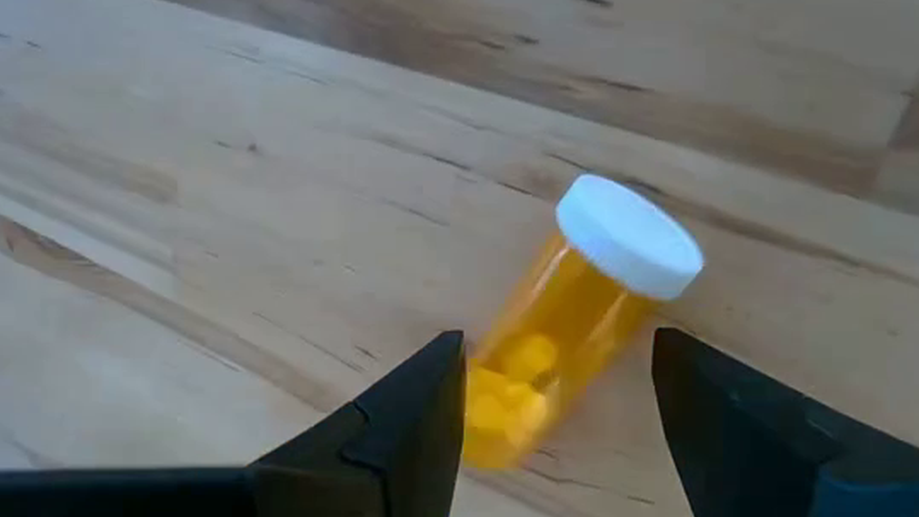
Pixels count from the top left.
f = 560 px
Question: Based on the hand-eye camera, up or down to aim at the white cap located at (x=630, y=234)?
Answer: Up

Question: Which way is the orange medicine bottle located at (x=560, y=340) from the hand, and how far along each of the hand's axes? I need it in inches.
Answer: 0.1 in to the left / 0.0 in up / 0.1 in forward

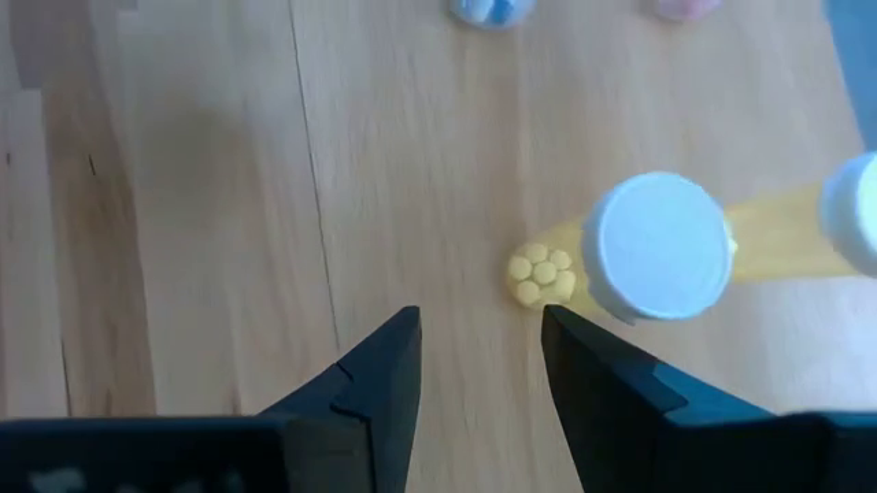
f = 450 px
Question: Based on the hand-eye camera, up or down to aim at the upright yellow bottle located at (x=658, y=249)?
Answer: Up

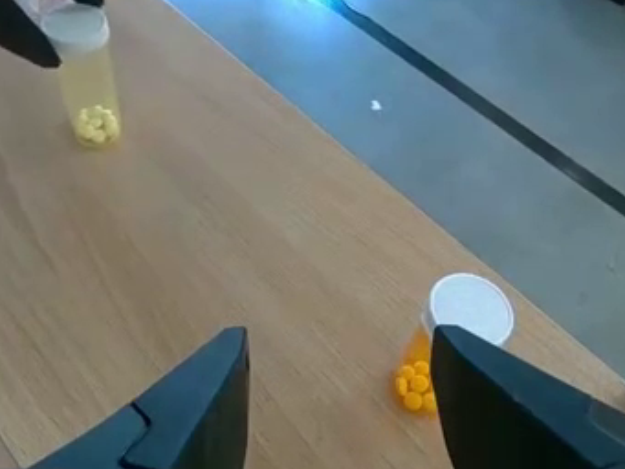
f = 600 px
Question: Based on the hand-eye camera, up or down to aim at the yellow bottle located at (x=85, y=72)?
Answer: Up

